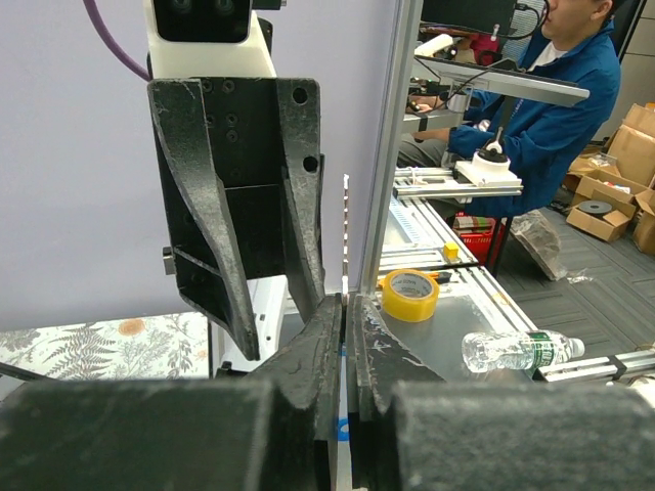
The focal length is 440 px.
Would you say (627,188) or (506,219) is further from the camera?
(627,188)

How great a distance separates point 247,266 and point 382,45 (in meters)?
0.528

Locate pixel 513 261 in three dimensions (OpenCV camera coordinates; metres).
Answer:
(1.055, 0.090, 2.426)

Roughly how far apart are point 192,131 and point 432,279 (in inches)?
27.89

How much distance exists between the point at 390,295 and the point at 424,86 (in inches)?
17.13

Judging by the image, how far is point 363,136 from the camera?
0.715 meters

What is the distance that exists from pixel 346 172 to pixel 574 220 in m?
2.658

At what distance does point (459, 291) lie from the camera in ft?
2.945

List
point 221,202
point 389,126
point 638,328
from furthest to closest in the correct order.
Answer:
point 638,328 > point 389,126 > point 221,202

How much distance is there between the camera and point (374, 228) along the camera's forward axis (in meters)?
0.793

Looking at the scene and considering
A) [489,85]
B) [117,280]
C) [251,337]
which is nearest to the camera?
[251,337]

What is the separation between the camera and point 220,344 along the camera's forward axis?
0.741 m

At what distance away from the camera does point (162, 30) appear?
0.204m

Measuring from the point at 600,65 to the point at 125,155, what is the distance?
1170mm

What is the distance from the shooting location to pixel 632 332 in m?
1.981

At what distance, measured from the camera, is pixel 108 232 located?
27.99 inches

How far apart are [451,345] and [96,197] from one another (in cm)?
62.1

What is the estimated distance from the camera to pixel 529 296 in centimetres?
216.8

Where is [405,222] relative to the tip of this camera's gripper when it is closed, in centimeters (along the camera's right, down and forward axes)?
(19.4, -7.9, 97.0)

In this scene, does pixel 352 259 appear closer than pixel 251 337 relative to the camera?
No

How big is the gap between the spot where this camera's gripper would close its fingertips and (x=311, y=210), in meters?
0.056

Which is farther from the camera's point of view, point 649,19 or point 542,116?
point 649,19

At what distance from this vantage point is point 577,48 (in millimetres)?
1148

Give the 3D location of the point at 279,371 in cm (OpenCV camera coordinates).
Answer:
(-0.9, 2.3, 8.1)

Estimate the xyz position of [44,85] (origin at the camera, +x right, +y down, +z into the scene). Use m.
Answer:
(-0.362, -0.206, 0.587)

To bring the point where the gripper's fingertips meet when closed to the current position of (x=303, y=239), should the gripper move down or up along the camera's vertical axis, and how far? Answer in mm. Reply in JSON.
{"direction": "up", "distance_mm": 23}

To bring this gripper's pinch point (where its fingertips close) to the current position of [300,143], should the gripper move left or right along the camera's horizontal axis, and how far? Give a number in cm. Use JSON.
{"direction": "left", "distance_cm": 2.0}
